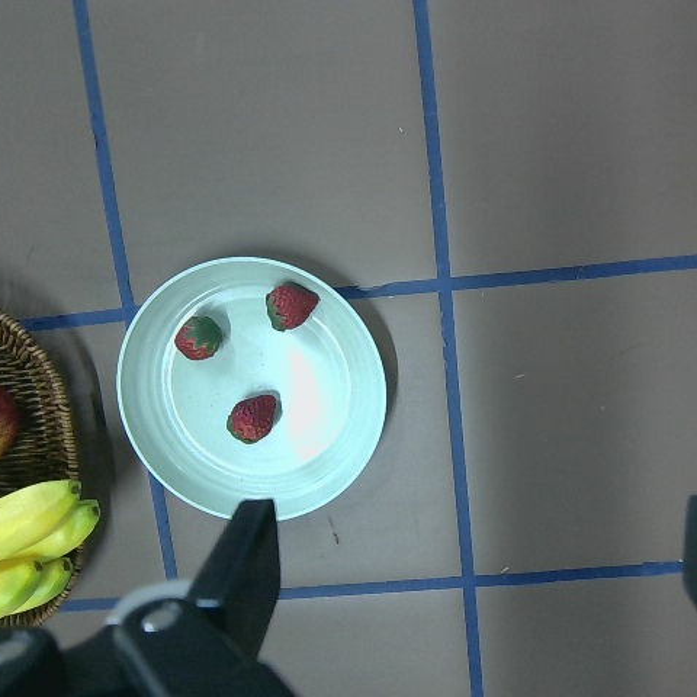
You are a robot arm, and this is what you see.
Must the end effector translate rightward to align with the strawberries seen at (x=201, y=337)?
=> no
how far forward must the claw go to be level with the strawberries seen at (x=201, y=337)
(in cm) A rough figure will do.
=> ~32 centimetres
